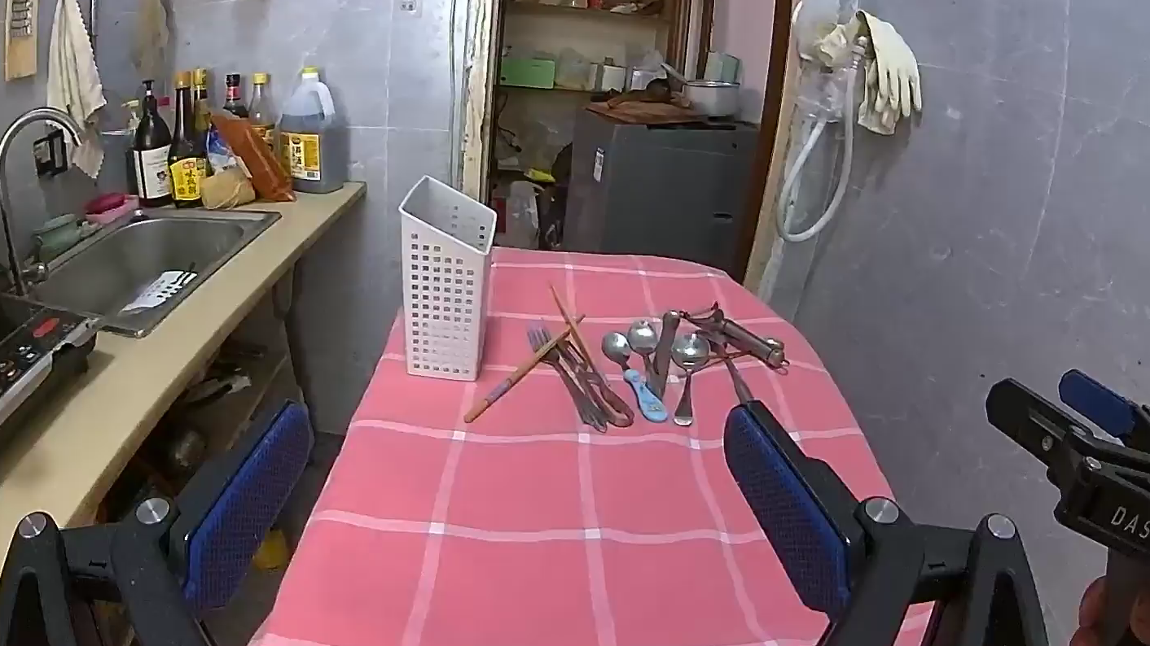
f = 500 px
1. How broad is the white perforated utensil holder at (459, 272), in mm? No need to be exact. Say it as you would aloud.
seventy-three millimetres
2. The cloth at (518, 581) is how far from the camera, in mm? No need to be exact. Say it as you would aloud.
two hundred fifty-seven millimetres
3. Measure longest side of the white perforated utensil holder at (459, 272). [mm] No need to be exact. Say it as you would aloud.
one hundred ninety millimetres
